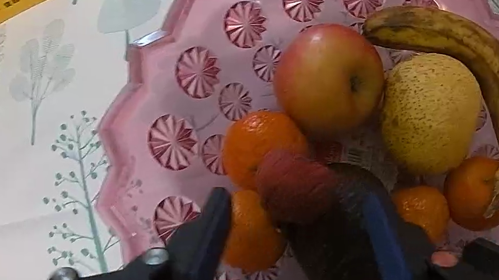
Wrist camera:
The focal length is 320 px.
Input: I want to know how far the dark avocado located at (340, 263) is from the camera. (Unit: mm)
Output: Around 133 millimeters
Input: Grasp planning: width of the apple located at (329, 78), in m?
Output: Around 0.060 meters
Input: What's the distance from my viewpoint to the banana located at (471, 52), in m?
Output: Around 0.176 meters
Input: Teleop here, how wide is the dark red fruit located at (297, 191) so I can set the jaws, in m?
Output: Around 0.033 meters
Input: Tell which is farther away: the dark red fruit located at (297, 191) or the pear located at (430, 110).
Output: The pear
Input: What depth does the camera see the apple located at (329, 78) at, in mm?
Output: Around 161 millimeters
